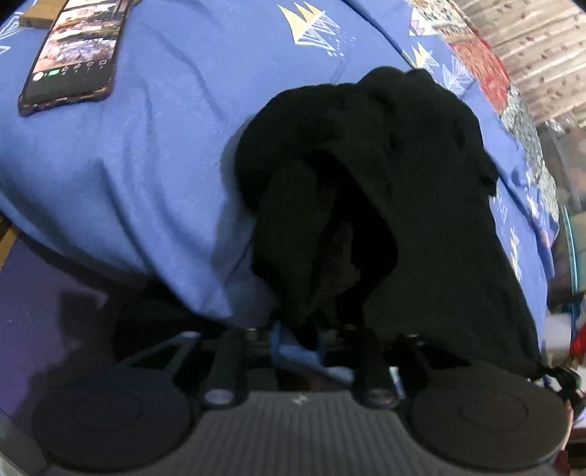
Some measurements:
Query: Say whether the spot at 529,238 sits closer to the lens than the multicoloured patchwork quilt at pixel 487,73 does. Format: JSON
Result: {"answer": false}
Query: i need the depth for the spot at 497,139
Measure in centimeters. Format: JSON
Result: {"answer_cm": 48}
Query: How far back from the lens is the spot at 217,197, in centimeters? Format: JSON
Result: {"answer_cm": 15}
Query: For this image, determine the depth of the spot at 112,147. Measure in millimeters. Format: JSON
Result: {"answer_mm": 115}
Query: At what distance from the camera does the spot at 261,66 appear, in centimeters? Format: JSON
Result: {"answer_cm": 19}
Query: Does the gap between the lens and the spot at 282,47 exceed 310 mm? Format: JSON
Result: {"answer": false}
